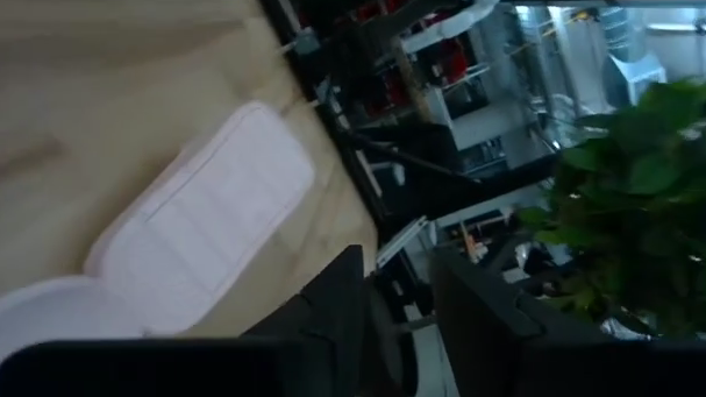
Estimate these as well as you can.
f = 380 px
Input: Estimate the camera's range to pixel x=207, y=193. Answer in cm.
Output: 25.8
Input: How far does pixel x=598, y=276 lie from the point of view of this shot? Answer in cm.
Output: 26.1
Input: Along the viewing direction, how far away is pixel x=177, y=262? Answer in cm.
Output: 22.7
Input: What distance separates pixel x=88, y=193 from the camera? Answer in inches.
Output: 9.2
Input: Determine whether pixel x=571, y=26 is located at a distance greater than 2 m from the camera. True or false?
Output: True.
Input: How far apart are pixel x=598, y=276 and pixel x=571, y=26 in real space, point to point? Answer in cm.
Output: 371.4
